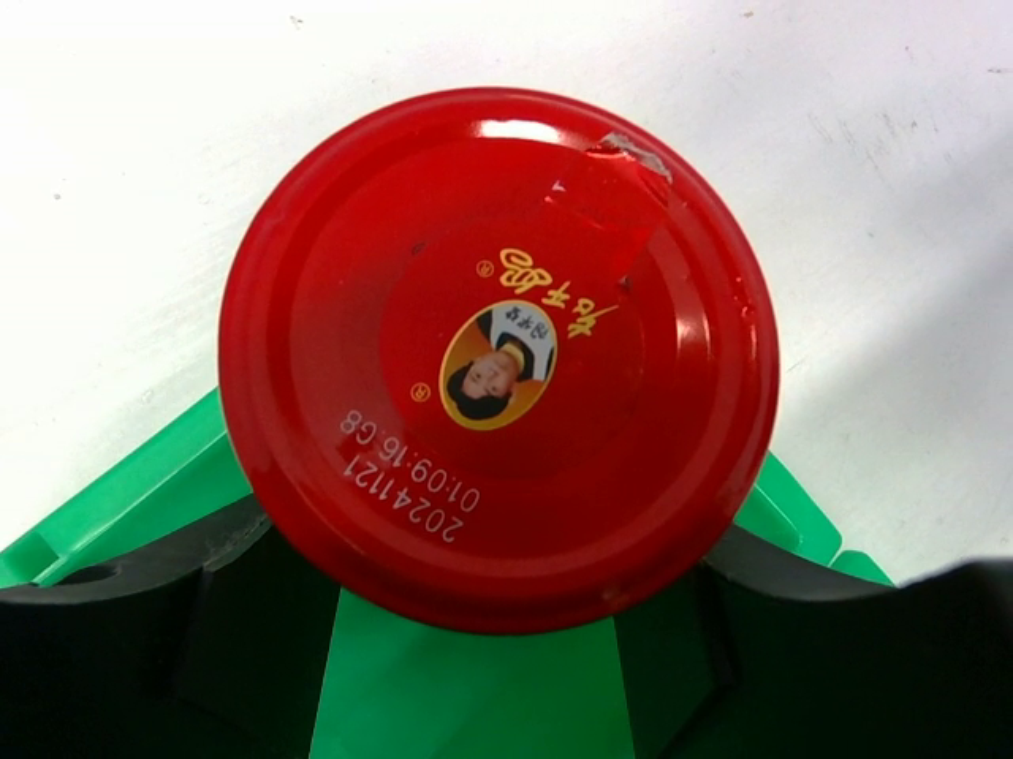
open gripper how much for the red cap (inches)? ~2.5 in.
